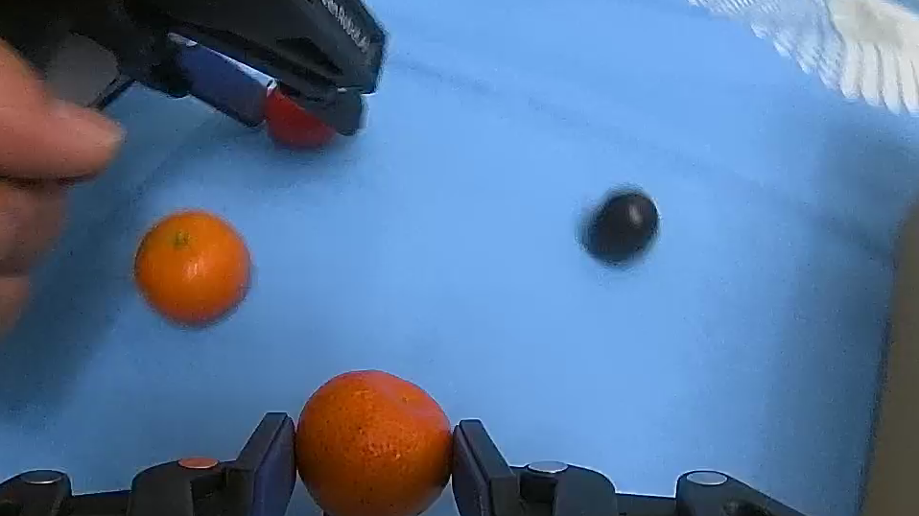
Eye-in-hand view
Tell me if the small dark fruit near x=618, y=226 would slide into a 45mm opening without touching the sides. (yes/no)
yes
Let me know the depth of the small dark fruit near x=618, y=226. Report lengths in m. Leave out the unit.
0.243
